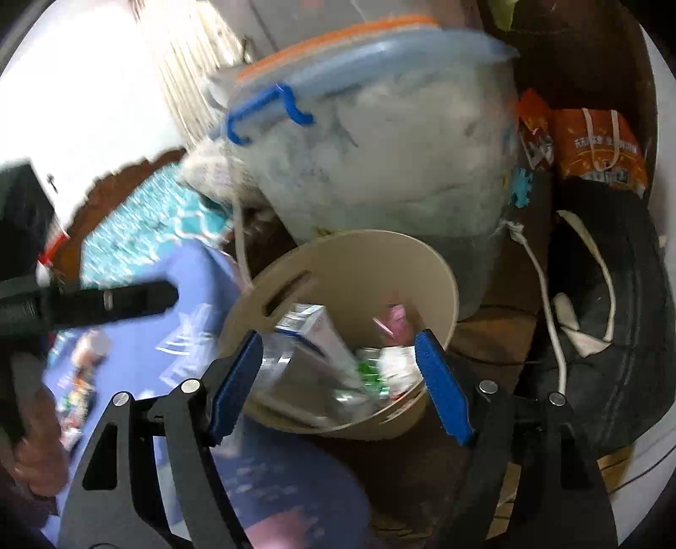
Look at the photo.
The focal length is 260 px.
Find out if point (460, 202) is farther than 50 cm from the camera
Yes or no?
no
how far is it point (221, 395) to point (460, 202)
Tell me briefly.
A string stretched from point (221, 395) to point (460, 202) would measure 25.9 cm.
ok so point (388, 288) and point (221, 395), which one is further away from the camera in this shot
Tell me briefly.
Measured from the camera, the farther of point (388, 288) and point (221, 395) is point (388, 288).
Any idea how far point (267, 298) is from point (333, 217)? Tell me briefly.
The distance separating point (267, 298) and point (333, 217) is roughly 15.2 cm.
